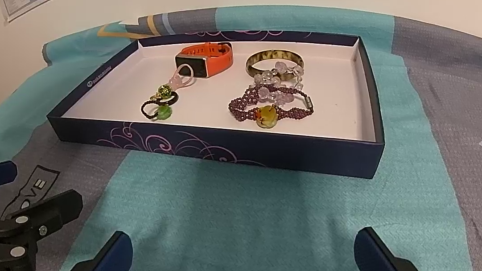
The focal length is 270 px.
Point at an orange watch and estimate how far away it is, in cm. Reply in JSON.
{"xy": [206, 60], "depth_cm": 27.0}
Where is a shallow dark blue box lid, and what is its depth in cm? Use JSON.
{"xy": [221, 147], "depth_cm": 18.4}
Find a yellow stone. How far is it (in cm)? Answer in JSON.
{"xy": [268, 112], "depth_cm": 21.1}
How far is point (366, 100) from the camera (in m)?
0.21
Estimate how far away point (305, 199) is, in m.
0.16
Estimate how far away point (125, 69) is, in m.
0.32
